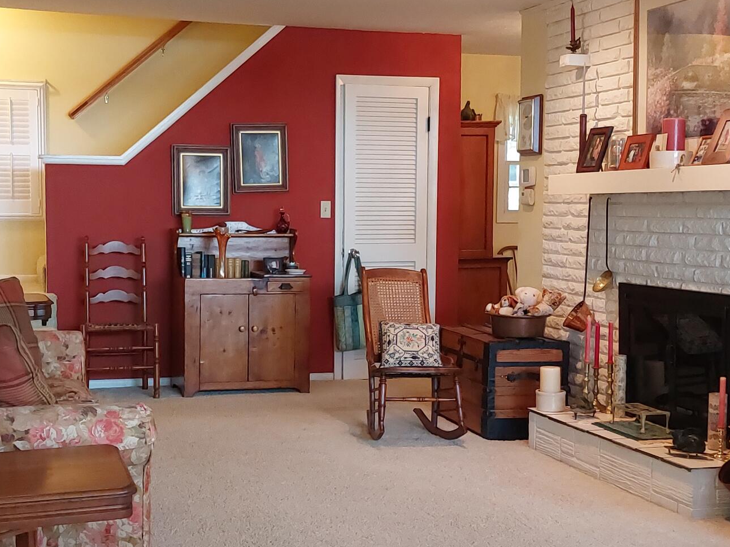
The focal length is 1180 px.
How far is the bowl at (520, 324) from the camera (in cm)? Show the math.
Endpoints: (491, 325), (545, 327)
Real span ≈ 29.4 cm
Span in pixels = √((545 − 491)² + (327 − 325)²) = 54 px
Depth = focal length × real span / span in pixels = 1180 × 29.4 / 54 = 642.4 cm
